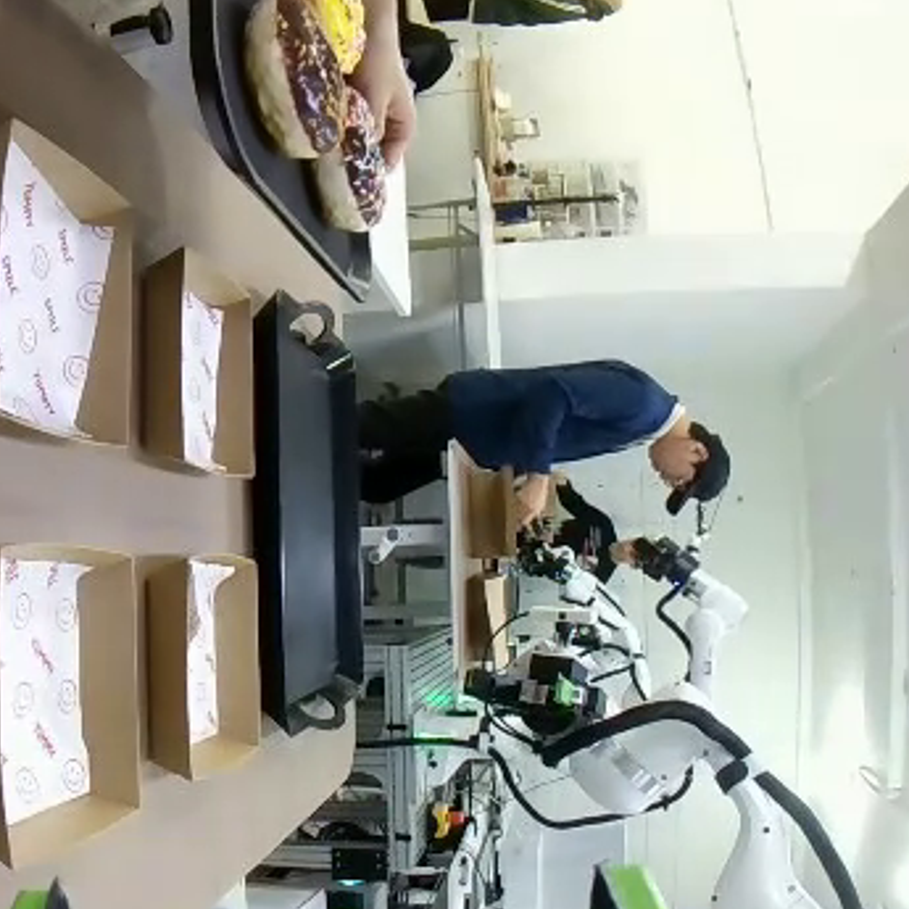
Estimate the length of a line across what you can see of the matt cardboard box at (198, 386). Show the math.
Actual span ≈ 15.3 cm
Opposite edges: (198, 256), (198, 467)
Span in the image = 467 − 256 = 211 px
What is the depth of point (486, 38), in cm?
425.7
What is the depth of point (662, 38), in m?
4.053
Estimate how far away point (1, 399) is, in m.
0.445
